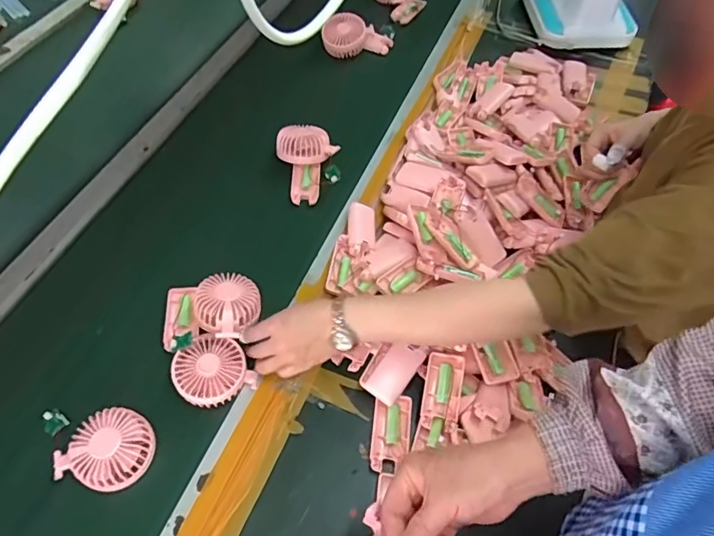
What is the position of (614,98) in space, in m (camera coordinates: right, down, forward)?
(0.525, -0.346, 1.038)

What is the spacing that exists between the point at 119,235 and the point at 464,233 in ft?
1.78

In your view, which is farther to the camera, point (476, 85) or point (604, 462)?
point (476, 85)

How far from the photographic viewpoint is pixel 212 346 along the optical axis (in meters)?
0.66

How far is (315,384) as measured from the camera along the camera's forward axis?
2.221 feet

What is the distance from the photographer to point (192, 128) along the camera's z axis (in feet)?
3.15

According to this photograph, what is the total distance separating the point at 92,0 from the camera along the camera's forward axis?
45.32 inches

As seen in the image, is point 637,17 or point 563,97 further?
point 637,17

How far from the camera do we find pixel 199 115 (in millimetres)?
979

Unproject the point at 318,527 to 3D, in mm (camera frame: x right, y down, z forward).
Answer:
(-44, 298, 585)

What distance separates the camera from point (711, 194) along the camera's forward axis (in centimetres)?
47.5

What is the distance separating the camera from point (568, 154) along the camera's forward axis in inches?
33.58

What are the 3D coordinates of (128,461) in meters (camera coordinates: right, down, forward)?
(-0.260, 0.219, 0.575)

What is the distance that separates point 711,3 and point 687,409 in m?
0.34

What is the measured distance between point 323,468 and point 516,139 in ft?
2.00

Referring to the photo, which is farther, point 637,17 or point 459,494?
point 637,17

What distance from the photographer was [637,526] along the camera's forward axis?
0.29m

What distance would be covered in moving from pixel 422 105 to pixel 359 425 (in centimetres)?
67.6

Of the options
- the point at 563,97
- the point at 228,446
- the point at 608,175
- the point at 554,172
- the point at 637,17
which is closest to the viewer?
the point at 228,446

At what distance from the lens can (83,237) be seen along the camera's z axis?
792 mm

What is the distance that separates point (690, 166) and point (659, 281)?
119 mm

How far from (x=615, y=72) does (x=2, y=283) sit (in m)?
1.19

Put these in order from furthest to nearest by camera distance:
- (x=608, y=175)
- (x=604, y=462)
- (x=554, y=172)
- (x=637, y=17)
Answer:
1. (x=637, y=17)
2. (x=554, y=172)
3. (x=608, y=175)
4. (x=604, y=462)
